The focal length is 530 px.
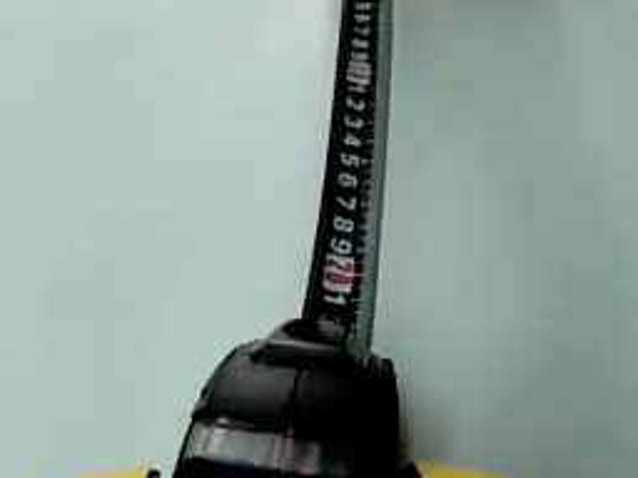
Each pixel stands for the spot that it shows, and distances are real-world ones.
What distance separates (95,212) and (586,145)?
0.215 m

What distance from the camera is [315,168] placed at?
0.214 meters

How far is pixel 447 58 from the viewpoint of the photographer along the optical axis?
23.8 centimetres

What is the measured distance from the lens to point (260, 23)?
0.264 metres

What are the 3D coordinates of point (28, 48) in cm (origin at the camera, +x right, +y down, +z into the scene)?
(-18.4, -11.9, 28.4)

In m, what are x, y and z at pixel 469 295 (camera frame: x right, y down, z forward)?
(0.053, 0.020, 0.182)

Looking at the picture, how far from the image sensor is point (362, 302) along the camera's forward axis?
0.183 metres

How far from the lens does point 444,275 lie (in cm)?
18.7

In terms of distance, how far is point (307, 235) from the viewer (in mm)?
200

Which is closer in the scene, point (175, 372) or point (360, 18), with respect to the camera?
point (175, 372)

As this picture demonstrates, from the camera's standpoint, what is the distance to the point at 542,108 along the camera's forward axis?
0.219 m

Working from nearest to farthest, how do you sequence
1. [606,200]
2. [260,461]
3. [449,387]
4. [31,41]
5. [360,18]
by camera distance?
[260,461] < [449,387] < [606,200] < [360,18] < [31,41]

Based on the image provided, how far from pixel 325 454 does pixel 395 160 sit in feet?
0.478

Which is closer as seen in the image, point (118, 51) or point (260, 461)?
point (260, 461)

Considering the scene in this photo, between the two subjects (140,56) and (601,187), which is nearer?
(601,187)

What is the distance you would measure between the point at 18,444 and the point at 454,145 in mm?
212

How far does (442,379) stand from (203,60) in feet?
0.621

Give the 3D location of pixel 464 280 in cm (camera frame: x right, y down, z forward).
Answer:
(5.2, 1.5, 18.5)

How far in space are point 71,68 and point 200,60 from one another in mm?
81

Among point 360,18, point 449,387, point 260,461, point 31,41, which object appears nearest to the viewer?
point 260,461

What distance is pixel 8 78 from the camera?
0.892ft

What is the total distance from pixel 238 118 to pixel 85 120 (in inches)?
3.20

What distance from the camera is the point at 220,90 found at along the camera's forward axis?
242mm
